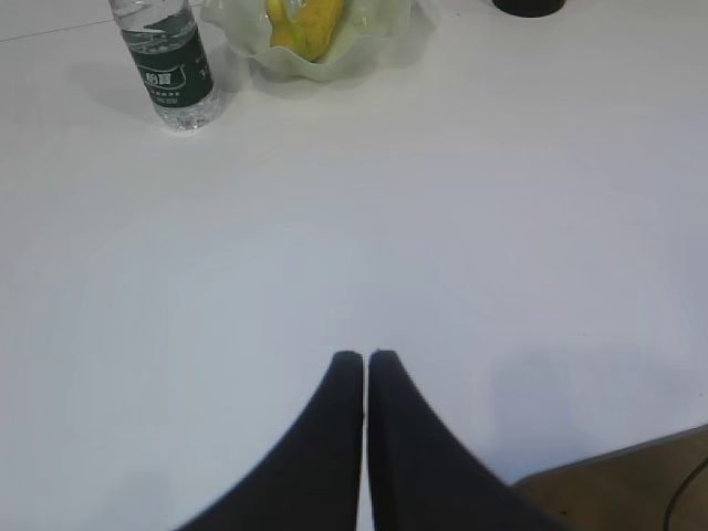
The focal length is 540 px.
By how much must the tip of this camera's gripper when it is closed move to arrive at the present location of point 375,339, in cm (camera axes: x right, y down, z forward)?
(1.2, 3.0, 24.5)

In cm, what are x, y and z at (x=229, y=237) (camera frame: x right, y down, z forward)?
(-9.8, -0.8, 42.6)

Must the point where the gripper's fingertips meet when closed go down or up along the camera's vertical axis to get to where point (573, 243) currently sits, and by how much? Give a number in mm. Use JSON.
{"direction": "up", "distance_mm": 34}

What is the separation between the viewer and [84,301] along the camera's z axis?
1.310ft

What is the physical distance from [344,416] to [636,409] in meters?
0.301

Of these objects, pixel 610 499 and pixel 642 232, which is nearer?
pixel 610 499

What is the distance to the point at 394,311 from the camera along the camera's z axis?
1.236ft

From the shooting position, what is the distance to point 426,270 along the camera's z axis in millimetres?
395

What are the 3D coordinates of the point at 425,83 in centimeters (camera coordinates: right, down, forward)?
(6.8, -15.8, 52.5)

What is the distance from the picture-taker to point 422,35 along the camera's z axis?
573 millimetres

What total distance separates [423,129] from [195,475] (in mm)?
328

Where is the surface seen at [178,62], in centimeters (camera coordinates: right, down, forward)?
(-14.6, -15.3, 45.3)

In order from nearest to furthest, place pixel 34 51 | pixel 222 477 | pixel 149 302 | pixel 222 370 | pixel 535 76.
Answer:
pixel 222 477 → pixel 222 370 → pixel 149 302 → pixel 535 76 → pixel 34 51

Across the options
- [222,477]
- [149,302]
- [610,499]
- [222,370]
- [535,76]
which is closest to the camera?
[610,499]

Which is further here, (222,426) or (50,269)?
(50,269)

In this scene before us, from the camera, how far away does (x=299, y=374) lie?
1.165ft

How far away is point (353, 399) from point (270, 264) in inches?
12.59

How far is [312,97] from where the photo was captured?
524 mm

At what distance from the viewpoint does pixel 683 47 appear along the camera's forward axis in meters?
0.536

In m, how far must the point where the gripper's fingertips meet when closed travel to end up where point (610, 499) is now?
0.238

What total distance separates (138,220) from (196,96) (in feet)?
0.405

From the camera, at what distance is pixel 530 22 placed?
576 millimetres

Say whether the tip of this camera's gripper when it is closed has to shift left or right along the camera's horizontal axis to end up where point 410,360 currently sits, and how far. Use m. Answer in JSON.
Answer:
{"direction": "right", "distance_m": 0.034}

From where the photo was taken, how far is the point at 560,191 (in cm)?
43.2

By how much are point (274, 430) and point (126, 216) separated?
224mm

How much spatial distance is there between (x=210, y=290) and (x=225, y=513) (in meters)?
0.346

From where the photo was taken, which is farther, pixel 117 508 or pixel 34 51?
pixel 34 51
